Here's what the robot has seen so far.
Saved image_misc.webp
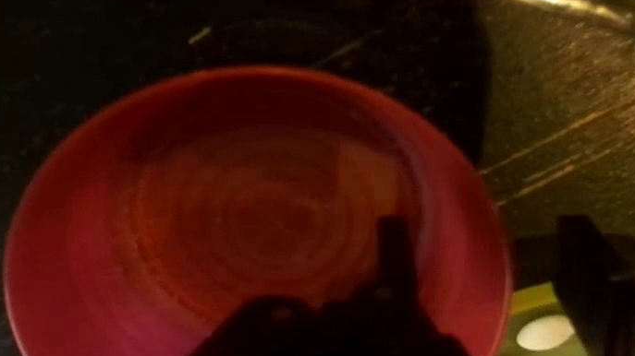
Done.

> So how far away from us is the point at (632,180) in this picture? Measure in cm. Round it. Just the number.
20
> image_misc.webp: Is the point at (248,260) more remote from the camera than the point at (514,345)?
No
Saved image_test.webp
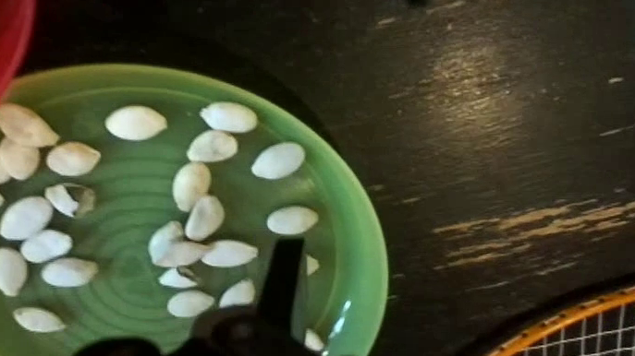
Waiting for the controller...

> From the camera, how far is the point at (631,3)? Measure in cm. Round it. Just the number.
24
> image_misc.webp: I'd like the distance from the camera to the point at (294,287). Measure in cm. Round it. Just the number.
19
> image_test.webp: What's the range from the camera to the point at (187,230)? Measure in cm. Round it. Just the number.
26
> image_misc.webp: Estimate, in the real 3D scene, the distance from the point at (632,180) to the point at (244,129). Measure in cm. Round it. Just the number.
12
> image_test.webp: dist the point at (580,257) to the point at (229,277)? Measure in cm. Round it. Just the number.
15
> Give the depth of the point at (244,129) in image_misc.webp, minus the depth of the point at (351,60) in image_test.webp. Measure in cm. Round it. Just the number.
-7
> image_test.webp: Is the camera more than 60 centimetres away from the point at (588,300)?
No
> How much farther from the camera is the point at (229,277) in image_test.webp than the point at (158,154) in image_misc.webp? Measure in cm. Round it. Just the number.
11
